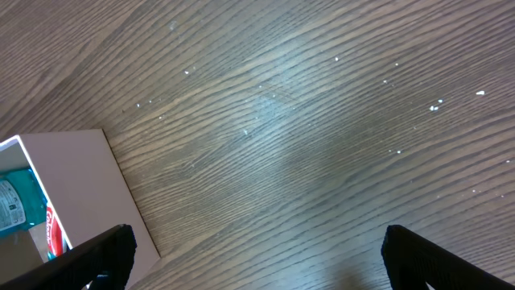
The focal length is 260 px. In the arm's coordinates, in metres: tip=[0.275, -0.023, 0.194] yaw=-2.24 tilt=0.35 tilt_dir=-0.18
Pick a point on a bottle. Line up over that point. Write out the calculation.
Bottle: pixel (22, 197)
Going straight down, the gripper lands at: (286, 153)
Offset right in the image ≈ -0.328 m
Offset up in the image ≈ -0.063 m
Image right, in the arm's axes = (cos(yaw), sin(yaw)) = (cos(-2.24), sin(-2.24)) = (-0.620, -0.784)
Image up, in the arm's axes = (-sin(yaw), cos(yaw)) = (0.784, -0.620)
Move = offset right × image right + offset up × image up = -0.328 × (-0.620, -0.784) + (-0.063) × (0.784, -0.620) = (0.154, 0.296) m
Goal = tip + move = (0.275, -0.023) + (0.154, 0.296) = (0.429, 0.273) m
Length of the move = √(0.154² + 0.296²) = 0.334 m
Lined up before the move (within 0.02 m)? 0.334 ≥ 0.02, so no
